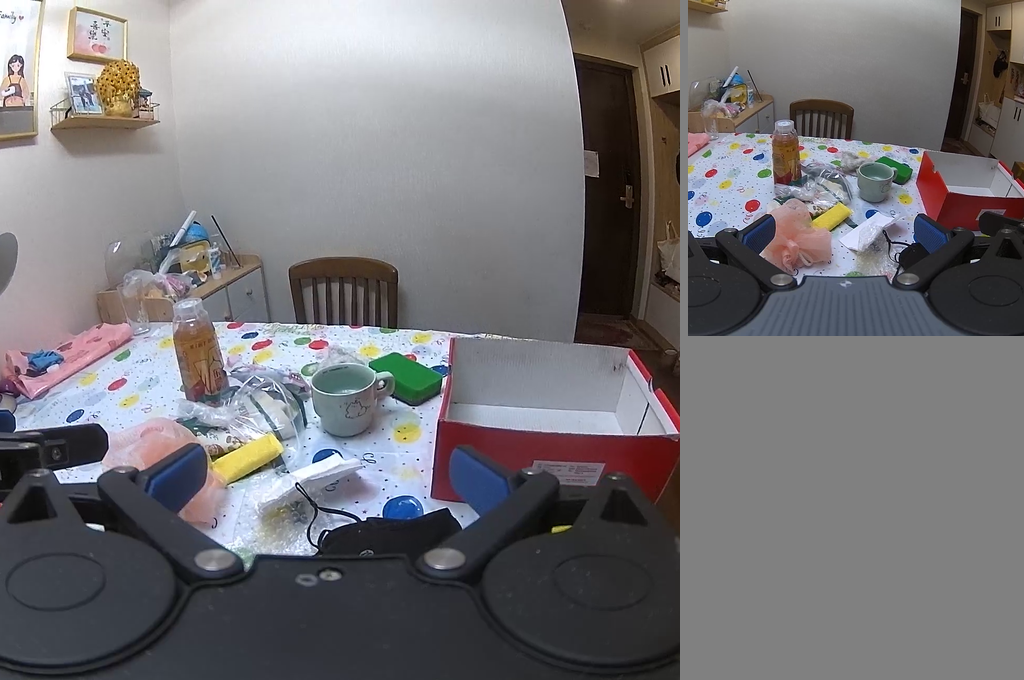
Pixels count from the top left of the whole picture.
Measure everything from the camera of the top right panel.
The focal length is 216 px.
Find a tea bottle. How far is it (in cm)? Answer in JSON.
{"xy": [786, 153], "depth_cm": 45.6}
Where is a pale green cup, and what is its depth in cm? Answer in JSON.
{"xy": [874, 181], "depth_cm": 47.5}
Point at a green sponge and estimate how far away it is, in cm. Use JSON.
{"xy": [903, 173], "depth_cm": 59.0}
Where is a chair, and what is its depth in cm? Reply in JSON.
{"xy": [822, 118], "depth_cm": 144.1}
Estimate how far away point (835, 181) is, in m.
0.53
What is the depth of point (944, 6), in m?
1.05
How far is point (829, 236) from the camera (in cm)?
34.5
